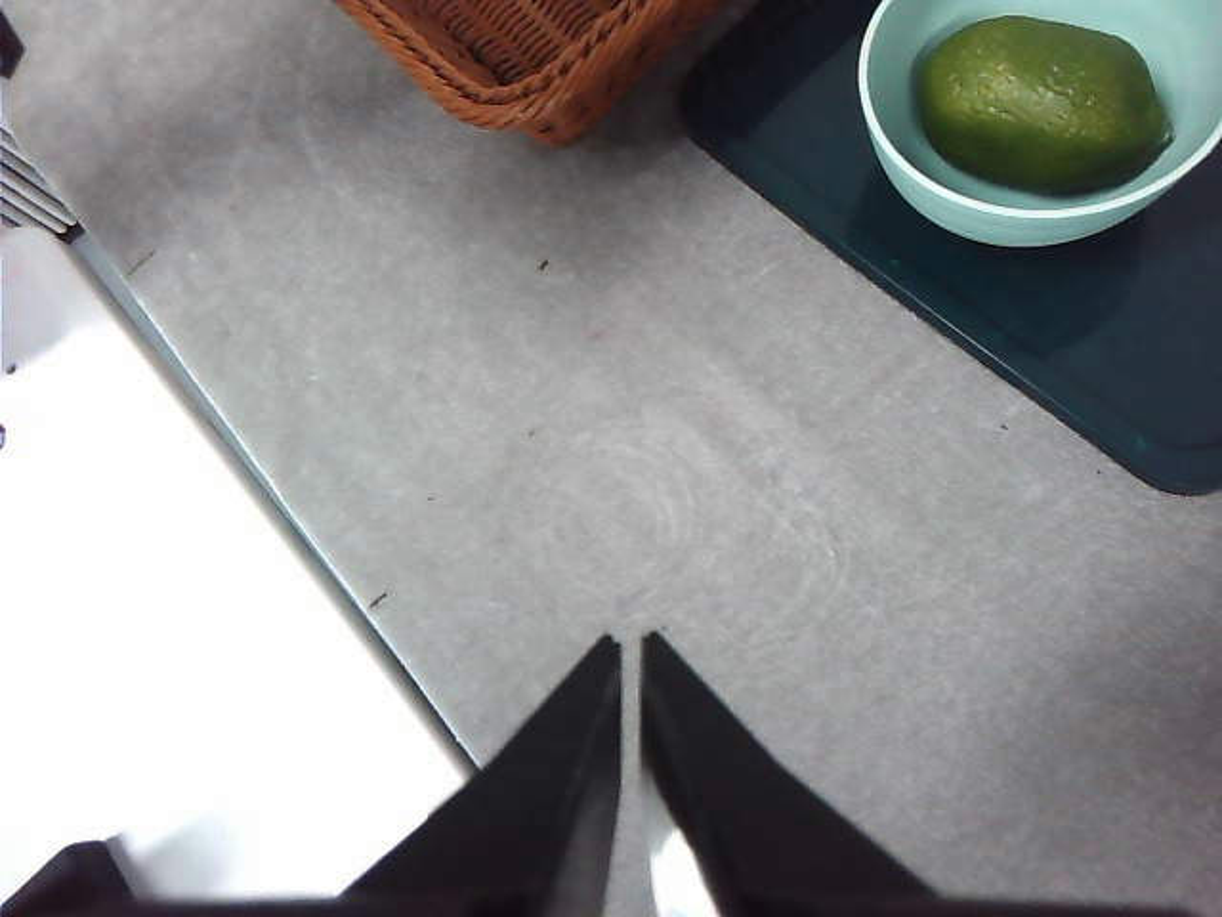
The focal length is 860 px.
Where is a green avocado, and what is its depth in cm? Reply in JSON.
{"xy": [1041, 106], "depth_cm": 29.0}
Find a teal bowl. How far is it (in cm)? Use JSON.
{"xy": [1177, 33], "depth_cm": 29.5}
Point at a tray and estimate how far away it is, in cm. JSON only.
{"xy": [1100, 325], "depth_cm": 31.4}
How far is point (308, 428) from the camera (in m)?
0.383
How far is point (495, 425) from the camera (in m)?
0.361
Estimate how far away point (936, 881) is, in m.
0.280
